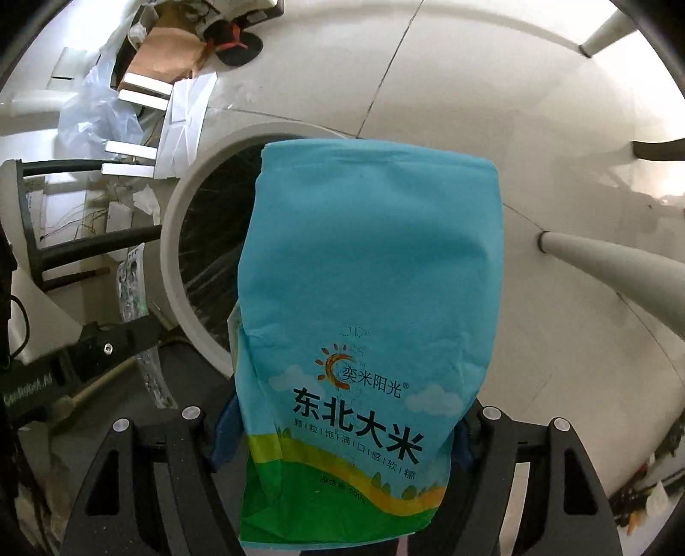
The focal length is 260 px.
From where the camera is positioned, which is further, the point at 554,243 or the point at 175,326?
the point at 175,326

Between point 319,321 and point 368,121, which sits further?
point 368,121

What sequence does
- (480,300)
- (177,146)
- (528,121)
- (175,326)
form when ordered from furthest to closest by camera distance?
(175,326) > (177,146) > (528,121) > (480,300)

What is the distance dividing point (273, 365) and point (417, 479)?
2.41 inches

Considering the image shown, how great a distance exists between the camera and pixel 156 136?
0.452 m

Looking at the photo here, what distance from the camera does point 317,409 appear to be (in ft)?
0.248

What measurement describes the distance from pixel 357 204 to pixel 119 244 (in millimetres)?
420

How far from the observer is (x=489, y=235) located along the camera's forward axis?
5.9 centimetres

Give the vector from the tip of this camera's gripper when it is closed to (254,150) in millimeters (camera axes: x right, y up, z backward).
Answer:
(-80, 165, -79)

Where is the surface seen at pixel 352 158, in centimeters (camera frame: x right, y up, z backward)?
(0.3, 3.7, -6.7)

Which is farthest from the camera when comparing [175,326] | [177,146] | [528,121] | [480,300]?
[175,326]

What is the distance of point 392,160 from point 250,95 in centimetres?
54.2

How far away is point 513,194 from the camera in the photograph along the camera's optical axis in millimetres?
371

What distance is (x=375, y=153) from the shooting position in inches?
2.58

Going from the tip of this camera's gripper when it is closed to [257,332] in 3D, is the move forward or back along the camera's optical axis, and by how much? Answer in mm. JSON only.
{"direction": "back", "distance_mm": 51}

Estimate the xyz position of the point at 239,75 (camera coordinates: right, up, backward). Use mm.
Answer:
(-220, 469, -398)

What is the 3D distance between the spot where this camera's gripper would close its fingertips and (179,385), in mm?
540

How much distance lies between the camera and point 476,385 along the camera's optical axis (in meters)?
0.061

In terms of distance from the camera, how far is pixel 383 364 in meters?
0.068

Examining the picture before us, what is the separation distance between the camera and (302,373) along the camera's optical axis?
0.247 feet

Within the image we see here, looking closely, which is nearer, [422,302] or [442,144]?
[422,302]

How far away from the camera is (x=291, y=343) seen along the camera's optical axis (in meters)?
0.076

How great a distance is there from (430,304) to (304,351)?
3.8 centimetres

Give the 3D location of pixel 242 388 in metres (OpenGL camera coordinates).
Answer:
(-0.031, -0.032, -0.077)

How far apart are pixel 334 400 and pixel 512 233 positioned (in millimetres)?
461

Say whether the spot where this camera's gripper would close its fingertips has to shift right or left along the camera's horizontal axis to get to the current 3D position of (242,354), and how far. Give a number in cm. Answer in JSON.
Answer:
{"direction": "left", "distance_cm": 3.2}

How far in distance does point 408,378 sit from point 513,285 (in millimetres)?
461
